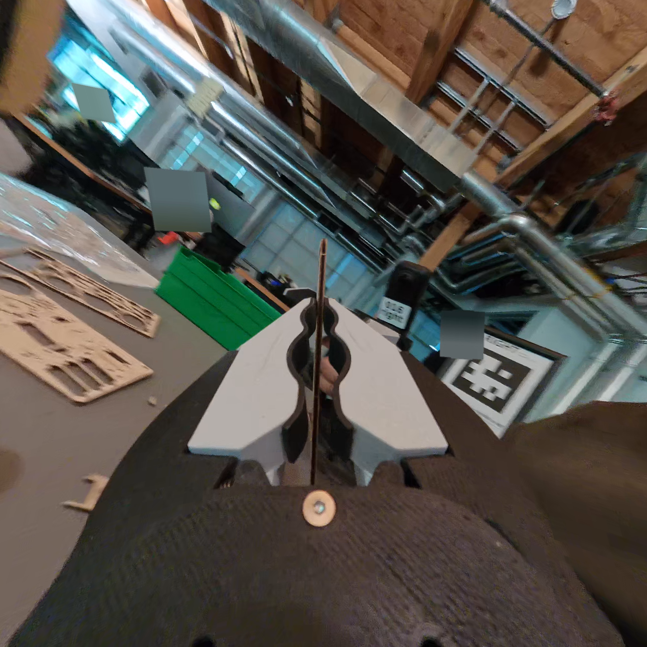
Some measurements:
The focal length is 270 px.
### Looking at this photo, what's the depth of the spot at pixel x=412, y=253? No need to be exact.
15ft

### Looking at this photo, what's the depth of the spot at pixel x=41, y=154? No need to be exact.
6ft

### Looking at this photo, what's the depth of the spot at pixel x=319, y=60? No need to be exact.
8ft

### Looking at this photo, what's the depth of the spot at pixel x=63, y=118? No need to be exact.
6ft

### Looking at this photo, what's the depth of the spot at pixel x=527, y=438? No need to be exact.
1ft

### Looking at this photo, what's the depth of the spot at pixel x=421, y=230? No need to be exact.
14ft

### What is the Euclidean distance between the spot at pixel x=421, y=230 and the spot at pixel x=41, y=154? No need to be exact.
13ft

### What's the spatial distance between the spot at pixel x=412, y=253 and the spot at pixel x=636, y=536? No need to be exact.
15ft

